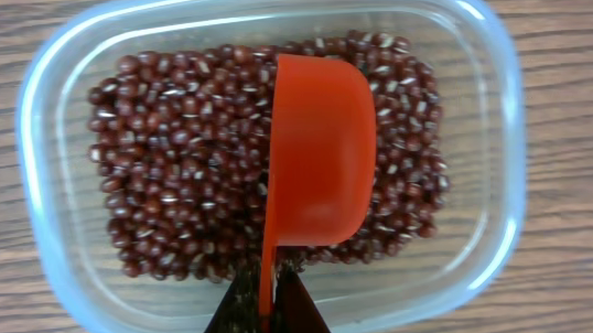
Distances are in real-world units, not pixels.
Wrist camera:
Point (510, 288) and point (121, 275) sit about 8.6 inches from each other.
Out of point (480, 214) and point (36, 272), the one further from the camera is point (480, 214).
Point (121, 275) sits 7.2 inches from the camera.
